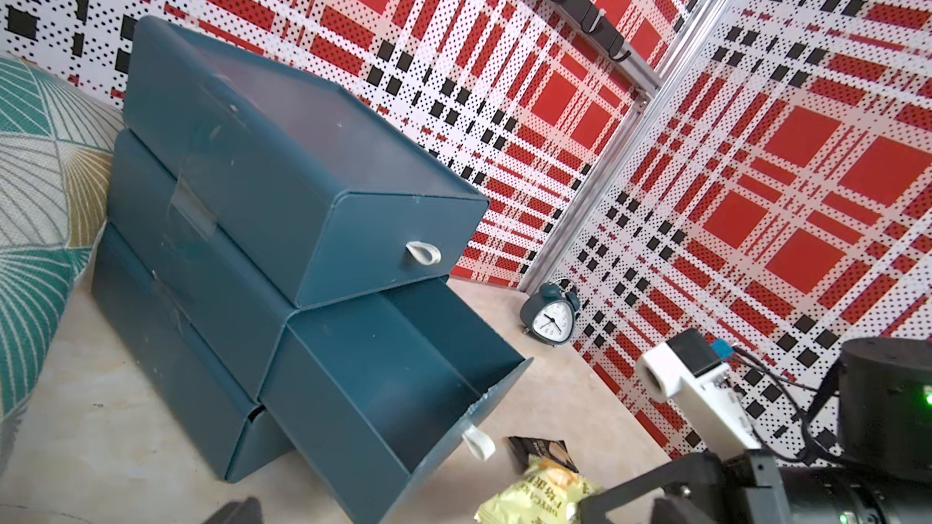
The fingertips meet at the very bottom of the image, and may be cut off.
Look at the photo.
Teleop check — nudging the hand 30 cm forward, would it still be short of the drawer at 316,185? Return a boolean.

false

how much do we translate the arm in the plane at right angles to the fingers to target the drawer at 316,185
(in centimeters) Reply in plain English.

7.0 cm left and 3.3 cm up, then it's aligned.

